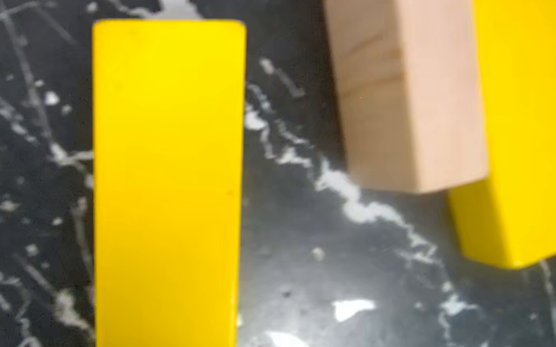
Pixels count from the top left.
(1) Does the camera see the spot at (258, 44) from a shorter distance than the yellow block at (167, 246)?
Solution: no
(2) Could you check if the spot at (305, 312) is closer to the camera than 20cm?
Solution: yes
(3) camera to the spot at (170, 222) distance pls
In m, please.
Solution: around 0.070m
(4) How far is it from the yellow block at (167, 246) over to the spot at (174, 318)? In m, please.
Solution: around 0.013m
